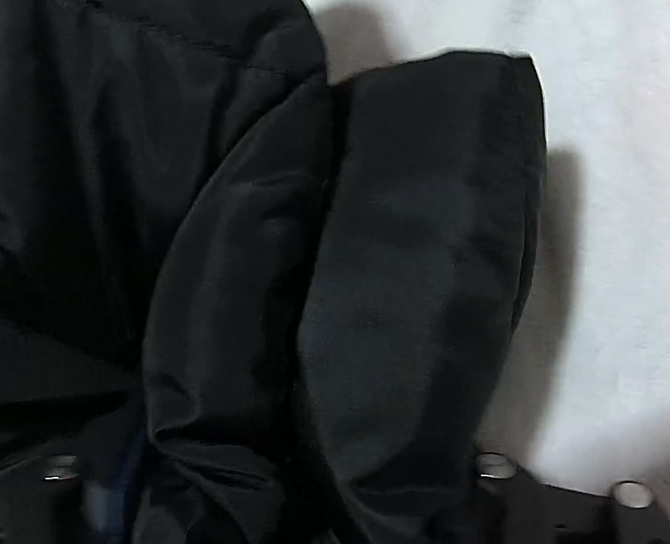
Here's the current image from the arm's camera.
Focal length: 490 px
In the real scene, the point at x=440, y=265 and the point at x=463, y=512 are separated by 43 millimeters, point to point.
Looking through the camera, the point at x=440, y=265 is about 78 millimeters away.
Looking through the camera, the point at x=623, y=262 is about 98 millimeters away.
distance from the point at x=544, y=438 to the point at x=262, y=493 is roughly 61 millimeters
